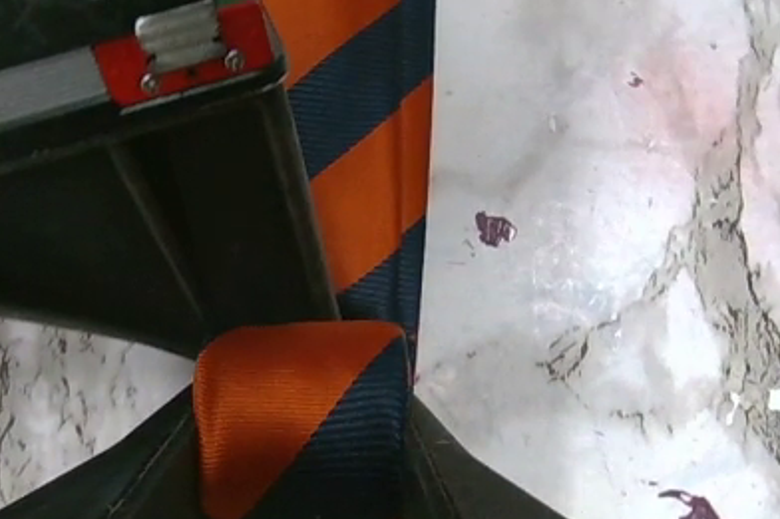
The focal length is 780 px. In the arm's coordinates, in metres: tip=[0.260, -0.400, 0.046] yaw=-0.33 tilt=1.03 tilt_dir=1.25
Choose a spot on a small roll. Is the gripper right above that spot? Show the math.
Small roll: at (303, 448)
Going straight down, the gripper lands at: (298, 413)
Error right in the picture ≈ 0.002 m
Error up in the picture ≈ -0.007 m
Picture right, in the arm's axes = (cos(yaw), sin(yaw)) = (cos(-0.33), sin(-0.33)) = (0.946, -0.324)
Picture up, in the arm's axes = (-sin(yaw), cos(yaw)) = (0.324, 0.946)
Move = error right × picture right + error up × picture up = 0.002 × (0.946, -0.324) + (-0.007) × (0.324, 0.946) = (0.000, -0.007) m
Goal = tip + move = (0.260, -0.400) + (0.000, -0.007) = (0.260, -0.407) m
Distance to move = √(0.000² + (-0.007)²) = 0.007 m
Lined up (within 0.02 m)? 0.007 < 0.02, so yes
